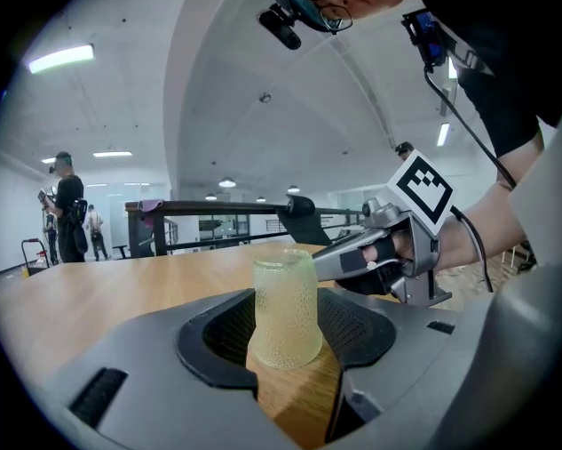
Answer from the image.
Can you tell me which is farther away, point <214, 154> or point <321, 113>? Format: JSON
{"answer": "point <214, 154>"}
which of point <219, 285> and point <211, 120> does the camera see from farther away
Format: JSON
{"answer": "point <211, 120>"}
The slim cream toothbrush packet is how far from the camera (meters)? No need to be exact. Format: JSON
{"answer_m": null}
